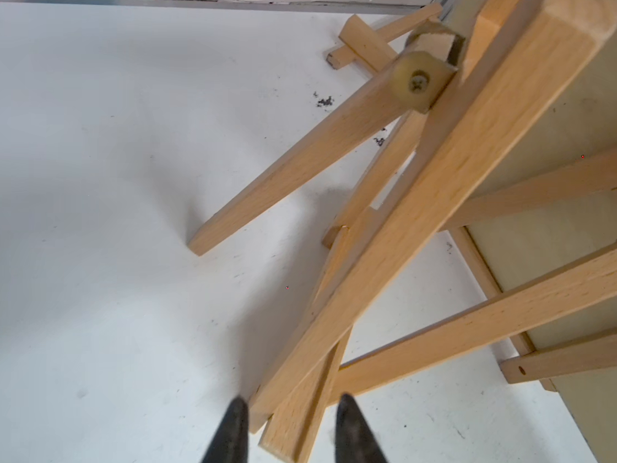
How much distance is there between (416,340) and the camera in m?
0.24

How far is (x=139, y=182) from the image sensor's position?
0.959 feet

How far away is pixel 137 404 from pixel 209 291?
8.2cm

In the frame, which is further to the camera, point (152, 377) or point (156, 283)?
point (156, 283)

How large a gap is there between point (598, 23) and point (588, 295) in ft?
0.55

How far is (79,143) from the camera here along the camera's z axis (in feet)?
0.93

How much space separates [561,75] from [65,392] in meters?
0.28

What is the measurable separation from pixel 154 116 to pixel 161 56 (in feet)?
0.23

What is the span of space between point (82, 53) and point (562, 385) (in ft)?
1.61

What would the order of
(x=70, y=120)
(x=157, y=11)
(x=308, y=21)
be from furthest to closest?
(x=308, y=21) → (x=157, y=11) → (x=70, y=120)

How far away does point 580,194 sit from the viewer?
0.727 feet

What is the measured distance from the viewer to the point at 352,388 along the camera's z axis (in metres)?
0.26

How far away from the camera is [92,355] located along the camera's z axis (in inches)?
9.36

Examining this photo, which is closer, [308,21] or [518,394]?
[518,394]

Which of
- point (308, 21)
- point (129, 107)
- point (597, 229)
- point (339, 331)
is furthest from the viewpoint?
point (308, 21)

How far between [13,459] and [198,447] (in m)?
0.10

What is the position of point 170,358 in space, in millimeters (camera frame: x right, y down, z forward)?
(-95, 80, 258)

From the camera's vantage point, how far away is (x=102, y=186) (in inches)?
10.96

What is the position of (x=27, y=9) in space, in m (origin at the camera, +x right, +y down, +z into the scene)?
(-0.251, -0.185, 0.305)

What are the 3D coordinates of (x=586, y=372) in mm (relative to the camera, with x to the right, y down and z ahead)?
(209, 98, 299)

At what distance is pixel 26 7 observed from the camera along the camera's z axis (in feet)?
1.00

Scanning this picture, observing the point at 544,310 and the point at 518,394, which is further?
the point at 518,394

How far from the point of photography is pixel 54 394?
0.22 metres
